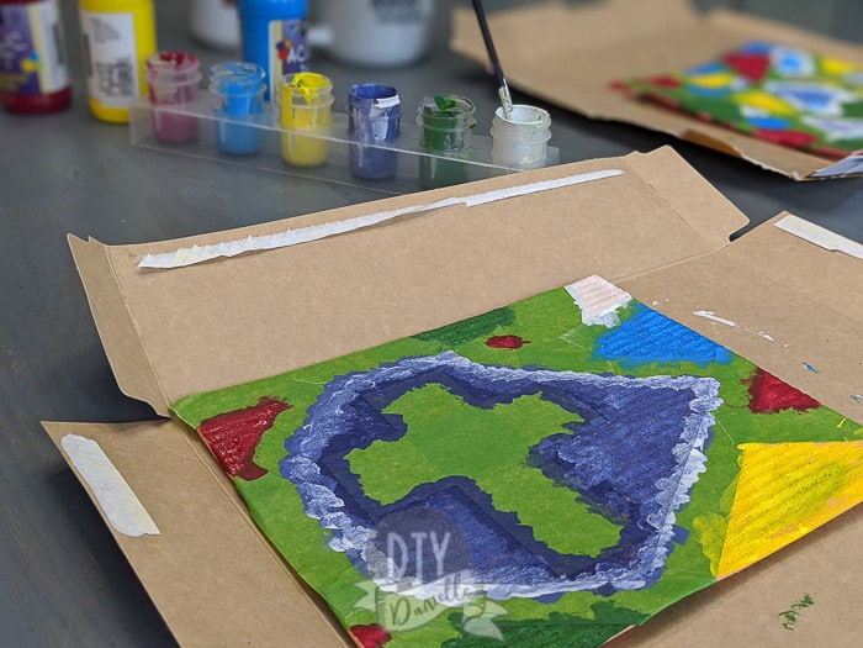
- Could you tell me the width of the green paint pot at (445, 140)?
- 1.0 inches or so.
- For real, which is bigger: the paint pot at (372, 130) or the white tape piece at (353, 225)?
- In real life, the white tape piece.
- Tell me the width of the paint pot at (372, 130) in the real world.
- Around 0.9 inches across.
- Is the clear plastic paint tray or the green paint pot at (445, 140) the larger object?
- In real life, the clear plastic paint tray.
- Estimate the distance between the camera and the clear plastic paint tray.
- 29.2 inches or so.
